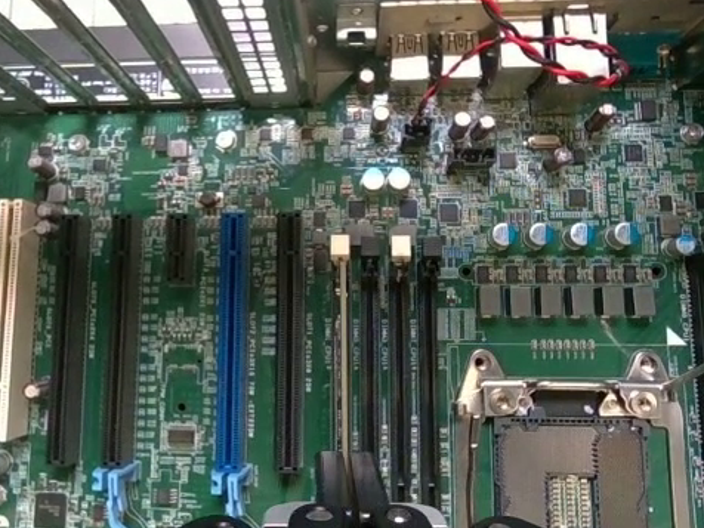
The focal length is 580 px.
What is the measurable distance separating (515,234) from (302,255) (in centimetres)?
7.6

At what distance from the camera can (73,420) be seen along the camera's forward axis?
0.669 ft

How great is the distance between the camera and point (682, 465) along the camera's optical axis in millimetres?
205

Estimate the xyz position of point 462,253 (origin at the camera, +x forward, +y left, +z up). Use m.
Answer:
(0.215, -0.039, 0.004)

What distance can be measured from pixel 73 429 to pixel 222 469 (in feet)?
0.189

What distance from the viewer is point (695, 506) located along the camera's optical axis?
0.204 m

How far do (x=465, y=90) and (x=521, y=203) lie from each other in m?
0.047

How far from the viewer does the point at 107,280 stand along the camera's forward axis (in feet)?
0.697

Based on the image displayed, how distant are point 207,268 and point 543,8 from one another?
5.72 inches

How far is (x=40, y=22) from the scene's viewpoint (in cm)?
17.7

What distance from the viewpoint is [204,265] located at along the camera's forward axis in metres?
0.214

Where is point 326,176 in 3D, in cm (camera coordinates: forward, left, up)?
(21.8, 1.0, 3.3)

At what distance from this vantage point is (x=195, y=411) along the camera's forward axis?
0.208 metres

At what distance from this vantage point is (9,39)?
165mm

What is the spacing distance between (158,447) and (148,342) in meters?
0.038

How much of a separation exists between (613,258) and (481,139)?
6.3 centimetres

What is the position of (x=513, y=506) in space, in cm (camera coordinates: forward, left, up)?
(20.3, -5.5, -8.2)

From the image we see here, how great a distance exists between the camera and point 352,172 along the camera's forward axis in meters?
0.218
